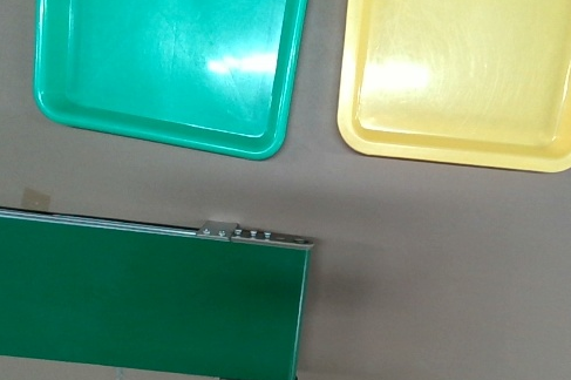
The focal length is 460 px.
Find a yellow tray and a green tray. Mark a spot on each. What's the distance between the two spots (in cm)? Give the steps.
Yellow tray: pixel (482, 61), depth ≈ 46.8 cm
Green tray: pixel (171, 54), depth ≈ 46.3 cm
Difference in the image plane ≈ 32.1 cm
Depth difference = 46.8 - 46.3 = 0.5 cm
Straight-line distance = √(difference in the image plane² + depth difference²) = √(32.1² + 0.5²) = 32.1 cm
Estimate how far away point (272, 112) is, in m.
0.472
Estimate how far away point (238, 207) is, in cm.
50.4
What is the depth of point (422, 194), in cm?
50.4
